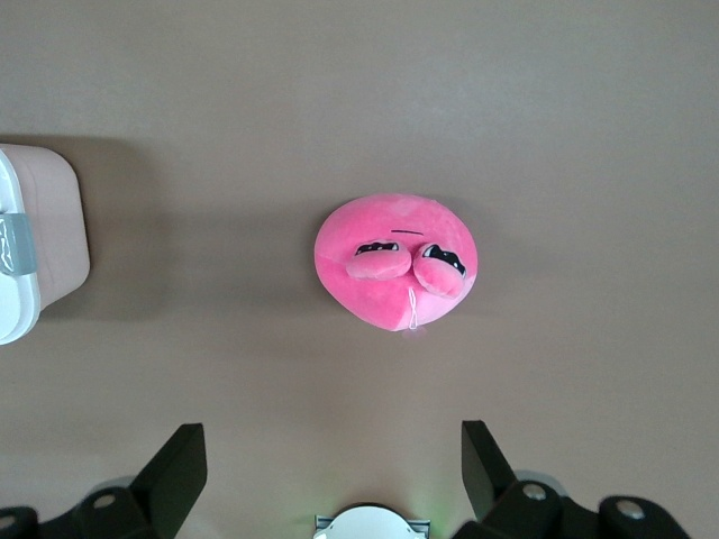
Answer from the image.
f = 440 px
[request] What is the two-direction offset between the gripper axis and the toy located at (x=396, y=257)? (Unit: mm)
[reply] right: 44mm, up: 44mm
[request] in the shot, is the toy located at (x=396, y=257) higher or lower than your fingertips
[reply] higher
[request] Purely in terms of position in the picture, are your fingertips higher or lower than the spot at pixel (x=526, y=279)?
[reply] lower
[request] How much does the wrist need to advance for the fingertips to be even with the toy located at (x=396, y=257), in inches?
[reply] around 10in
